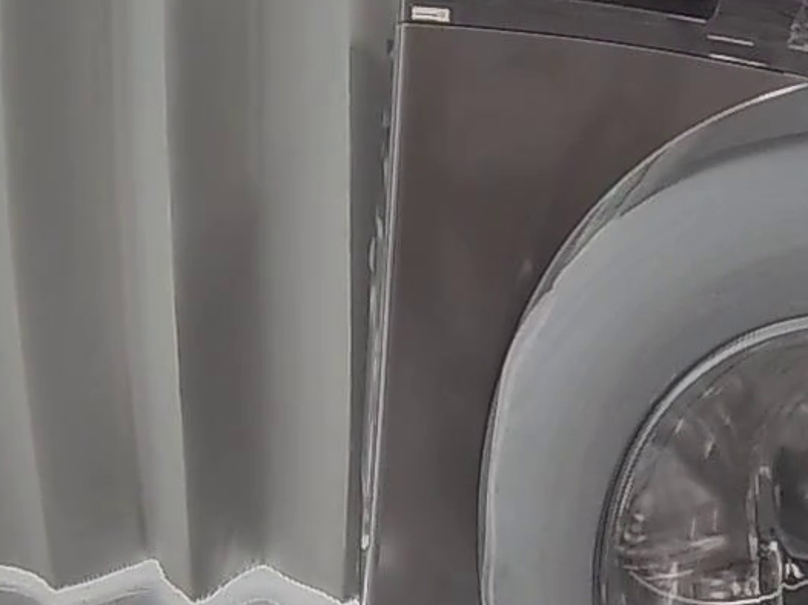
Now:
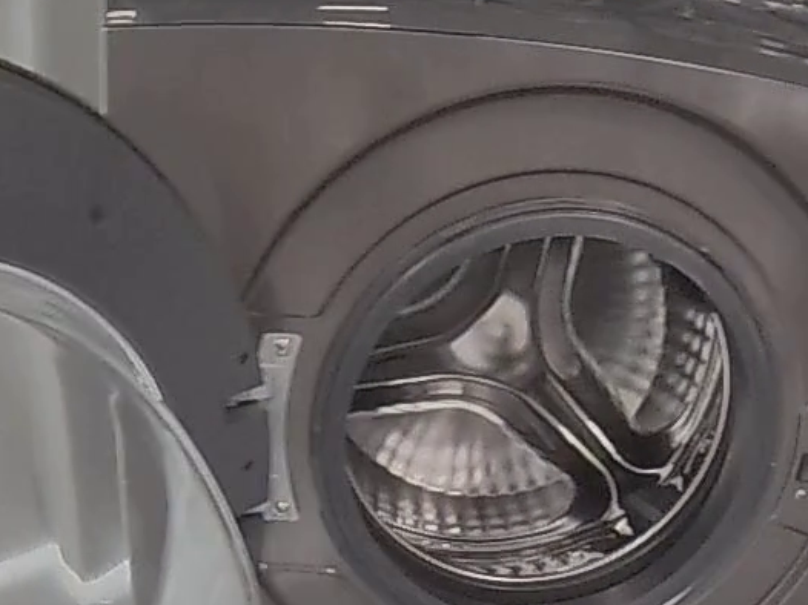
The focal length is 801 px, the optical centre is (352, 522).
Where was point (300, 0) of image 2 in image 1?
[620, 17]
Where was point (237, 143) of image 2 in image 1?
[544, 162]
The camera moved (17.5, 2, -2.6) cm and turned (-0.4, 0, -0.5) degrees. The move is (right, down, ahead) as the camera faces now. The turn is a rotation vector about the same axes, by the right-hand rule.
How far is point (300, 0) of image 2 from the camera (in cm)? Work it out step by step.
Same point in image 1: (620, 17)
Lens distortion: too large to triangulate
Depth by eye ≈ 39.9 cm
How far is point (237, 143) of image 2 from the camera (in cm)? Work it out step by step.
Same point in image 1: (544, 162)
Lens distortion: too large to triangulate
Depth by eye ≈ 43.9 cm
